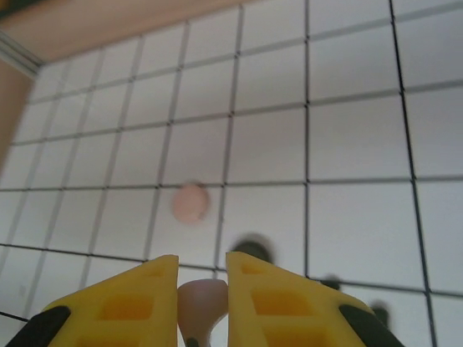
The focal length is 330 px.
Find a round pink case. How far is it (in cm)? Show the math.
Pixel: (189, 202)
Edge pixels: (171, 203), (210, 203)
Span in pixels = 210 − 171 = 39 px
Physical span ≈ 4.8 cm
Distance from the camera = focal length × physical span / span in pixels = 330 × 4.8 / 39 = 40.6 cm
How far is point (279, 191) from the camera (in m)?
0.374
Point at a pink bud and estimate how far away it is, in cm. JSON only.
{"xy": [201, 304], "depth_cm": 9.3}
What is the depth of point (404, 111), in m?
0.343
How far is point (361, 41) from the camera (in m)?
0.400
